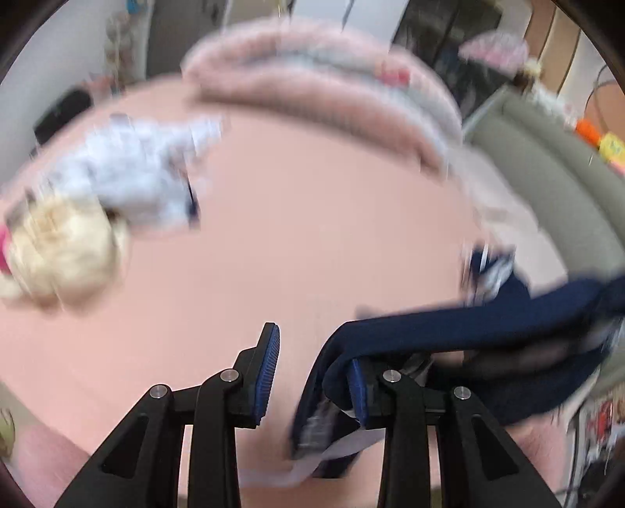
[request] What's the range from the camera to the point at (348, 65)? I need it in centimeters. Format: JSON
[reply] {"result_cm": 52.0}
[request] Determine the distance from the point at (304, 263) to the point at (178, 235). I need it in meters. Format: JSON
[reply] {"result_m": 0.193}
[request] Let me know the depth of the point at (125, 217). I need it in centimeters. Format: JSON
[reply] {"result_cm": 26.9}
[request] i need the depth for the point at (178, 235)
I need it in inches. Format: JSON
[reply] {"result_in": 12.4}
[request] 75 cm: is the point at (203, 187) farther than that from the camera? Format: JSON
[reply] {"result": false}
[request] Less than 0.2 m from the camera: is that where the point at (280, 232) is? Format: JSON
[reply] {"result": false}
